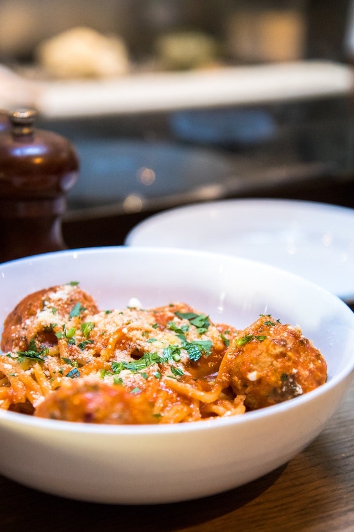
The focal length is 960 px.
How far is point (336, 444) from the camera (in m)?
0.47
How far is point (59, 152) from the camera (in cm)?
59.8
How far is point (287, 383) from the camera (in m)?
0.43
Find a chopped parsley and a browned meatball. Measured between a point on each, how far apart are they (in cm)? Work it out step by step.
Chopped parsley: pixel (196, 320), depth ≈ 51.8 cm
Browned meatball: pixel (96, 404), depth ≈ 39.2 cm
Gap across the image ≈ 5.1 cm
Depth gap = 51.8 - 39.2 = 12.6 cm
Total distance = √(gap across the image² + depth gap²) = √(5.1² + 12.6²) = 13.6 cm
